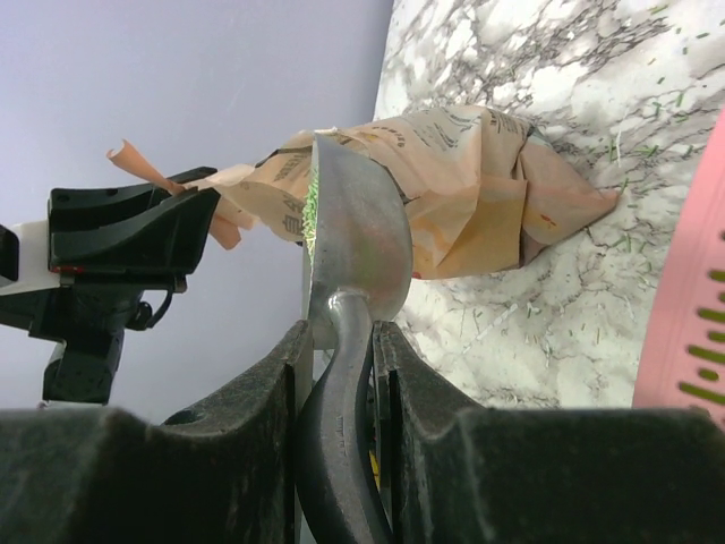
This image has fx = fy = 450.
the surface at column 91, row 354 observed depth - 40.8 cm
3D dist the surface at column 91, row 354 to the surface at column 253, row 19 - 58.3 cm
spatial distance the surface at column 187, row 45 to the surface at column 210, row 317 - 44.8 cm
